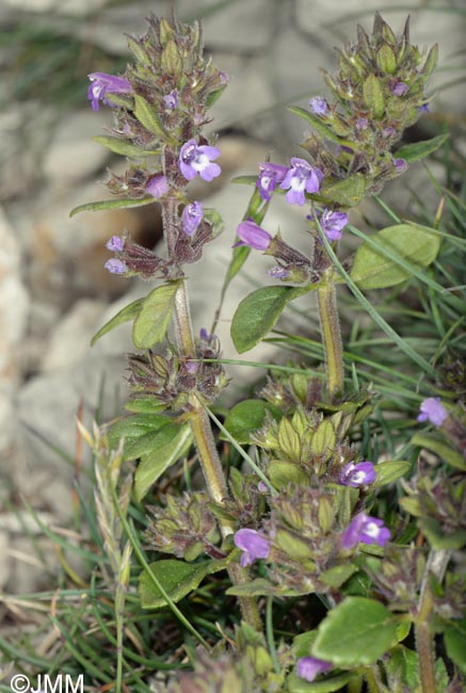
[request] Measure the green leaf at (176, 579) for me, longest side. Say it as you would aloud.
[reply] two centimetres
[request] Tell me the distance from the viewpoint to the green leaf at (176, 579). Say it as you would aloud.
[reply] twenty-eight centimetres
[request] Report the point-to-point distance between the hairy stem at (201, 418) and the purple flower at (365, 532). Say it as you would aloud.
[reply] five centimetres
